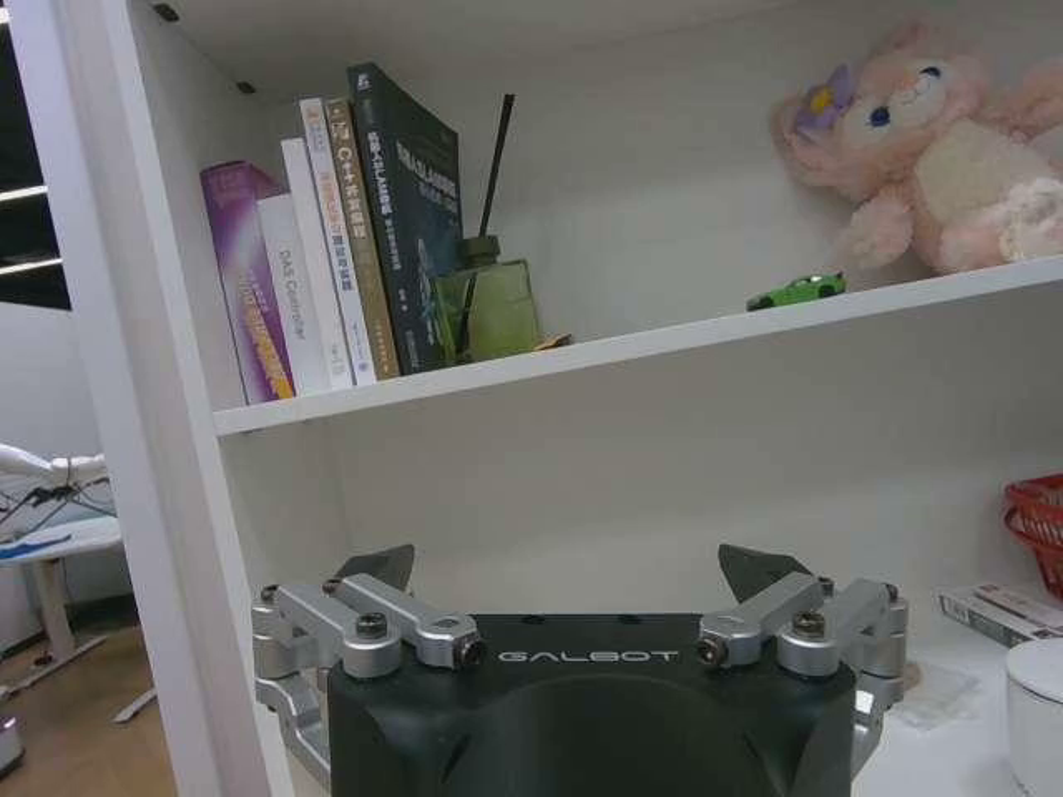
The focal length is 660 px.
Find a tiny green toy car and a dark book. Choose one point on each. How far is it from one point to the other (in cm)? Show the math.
Tiny green toy car: at (818, 286), depth ≈ 55.2 cm
Dark book: at (407, 148), depth ≈ 57.9 cm
Offset across the image ≈ 37.5 cm
Depth offset = 57.9 − 55.2 = 2.7 cm
Total distance = √(offset across the image² + depth offset²) = √(37.5² + 2.7²) = 37.6 cm
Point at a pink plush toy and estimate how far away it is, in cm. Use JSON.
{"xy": [906, 136], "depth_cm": 61.2}
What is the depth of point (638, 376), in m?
0.722
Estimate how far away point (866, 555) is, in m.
0.727
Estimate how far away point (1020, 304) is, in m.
0.707
